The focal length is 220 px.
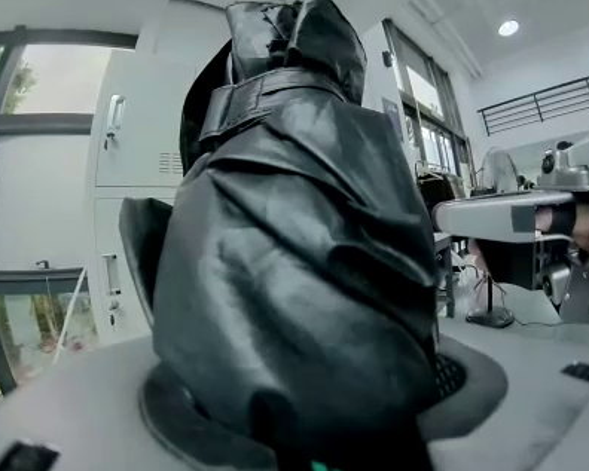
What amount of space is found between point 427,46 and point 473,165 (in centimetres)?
292.9

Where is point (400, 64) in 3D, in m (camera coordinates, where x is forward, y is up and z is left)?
(2.683, 2.707, -1.647)

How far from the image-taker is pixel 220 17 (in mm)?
1066

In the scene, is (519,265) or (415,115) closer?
(519,265)

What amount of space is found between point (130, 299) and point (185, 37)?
1402 mm

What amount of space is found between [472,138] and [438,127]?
1717mm

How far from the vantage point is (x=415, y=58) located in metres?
3.173

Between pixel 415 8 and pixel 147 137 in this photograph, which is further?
pixel 415 8

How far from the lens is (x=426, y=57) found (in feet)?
11.504

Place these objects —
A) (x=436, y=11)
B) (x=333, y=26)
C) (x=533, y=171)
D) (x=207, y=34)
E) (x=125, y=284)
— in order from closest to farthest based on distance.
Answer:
1. (x=333, y=26)
2. (x=125, y=284)
3. (x=207, y=34)
4. (x=436, y=11)
5. (x=533, y=171)

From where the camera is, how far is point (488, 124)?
13.527 ft

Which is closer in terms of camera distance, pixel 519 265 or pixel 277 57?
pixel 277 57

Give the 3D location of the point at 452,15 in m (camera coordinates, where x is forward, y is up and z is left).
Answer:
(2.563, 4.468, -3.157)

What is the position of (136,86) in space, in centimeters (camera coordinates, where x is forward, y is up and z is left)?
(53.7, 43.1, 50.6)

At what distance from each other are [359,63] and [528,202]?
133 millimetres

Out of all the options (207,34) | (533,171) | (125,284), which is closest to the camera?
(125,284)

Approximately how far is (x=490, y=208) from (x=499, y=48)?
7.409 m

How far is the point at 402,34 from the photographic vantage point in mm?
3032

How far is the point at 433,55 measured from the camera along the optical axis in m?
3.528

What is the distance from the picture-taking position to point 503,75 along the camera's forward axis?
134.11 inches

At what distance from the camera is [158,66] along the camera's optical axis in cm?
56.3

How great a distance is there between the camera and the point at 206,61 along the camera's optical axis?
1062mm

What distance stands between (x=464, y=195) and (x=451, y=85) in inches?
163.55
